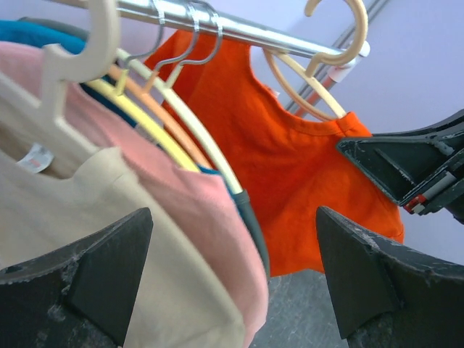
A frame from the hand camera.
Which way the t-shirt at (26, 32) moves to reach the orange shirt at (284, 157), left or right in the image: right.
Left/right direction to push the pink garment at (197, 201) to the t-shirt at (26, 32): left.
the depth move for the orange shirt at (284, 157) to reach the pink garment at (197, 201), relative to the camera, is closer
